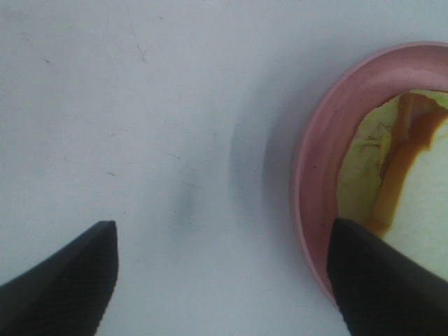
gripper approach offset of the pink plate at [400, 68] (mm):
152
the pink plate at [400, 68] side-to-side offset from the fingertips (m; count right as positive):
0.128
